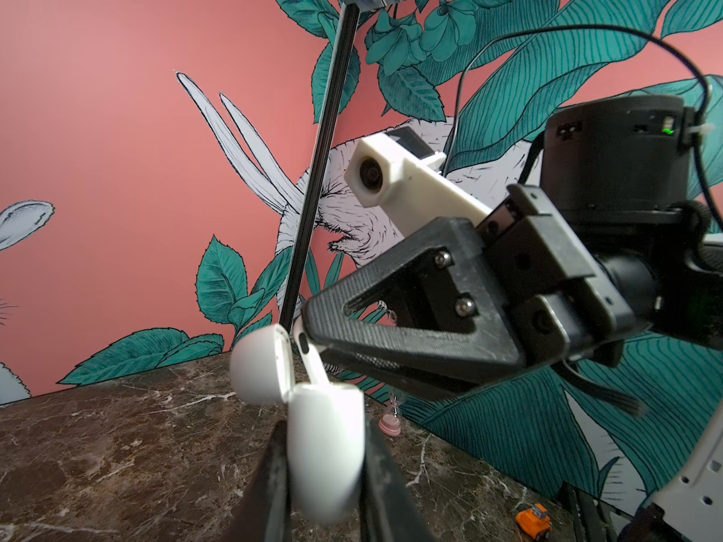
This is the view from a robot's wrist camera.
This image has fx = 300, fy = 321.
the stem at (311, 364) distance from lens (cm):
11.3
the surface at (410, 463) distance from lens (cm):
55.5
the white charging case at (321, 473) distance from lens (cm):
7.3
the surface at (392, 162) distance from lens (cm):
17.2
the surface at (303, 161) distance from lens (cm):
87.3
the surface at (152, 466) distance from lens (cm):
37.6
